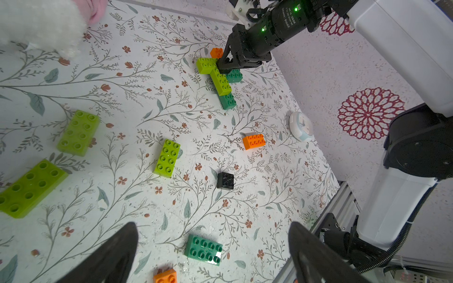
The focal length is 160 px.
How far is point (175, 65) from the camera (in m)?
0.409
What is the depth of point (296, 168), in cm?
52.3
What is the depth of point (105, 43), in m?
0.335
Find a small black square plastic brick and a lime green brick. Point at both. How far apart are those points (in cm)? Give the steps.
Small black square plastic brick: pixel (225, 179), depth ~ 34.9 cm
Lime green brick: pixel (74, 143), depth ~ 24.2 cm
Difference across the image ~ 24.9 cm
Depth difference = 34.9 - 24.2 = 10.7 cm
Total distance = sqrt(difference across the image**2 + depth difference**2) = sqrt(24.9**2 + 10.7**2) = 27.1 cm
